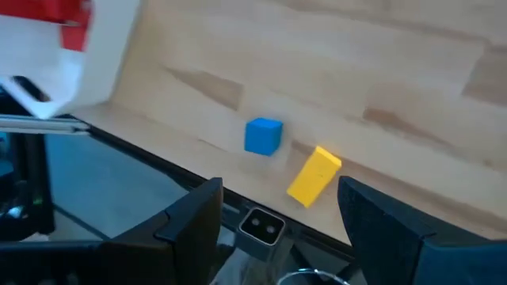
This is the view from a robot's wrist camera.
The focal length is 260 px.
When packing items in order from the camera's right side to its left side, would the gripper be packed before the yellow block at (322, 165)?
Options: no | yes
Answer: no
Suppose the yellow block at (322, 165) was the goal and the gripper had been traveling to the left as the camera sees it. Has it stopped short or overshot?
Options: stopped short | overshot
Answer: overshot
